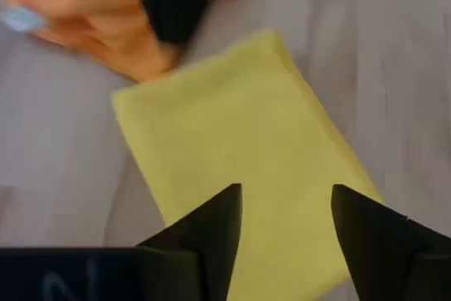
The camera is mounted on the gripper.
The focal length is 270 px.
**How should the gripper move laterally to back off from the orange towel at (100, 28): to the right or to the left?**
right

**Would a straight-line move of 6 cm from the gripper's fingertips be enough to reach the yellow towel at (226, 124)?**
No

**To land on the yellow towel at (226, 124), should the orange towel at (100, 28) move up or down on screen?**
down

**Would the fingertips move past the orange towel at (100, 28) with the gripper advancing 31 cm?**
Yes

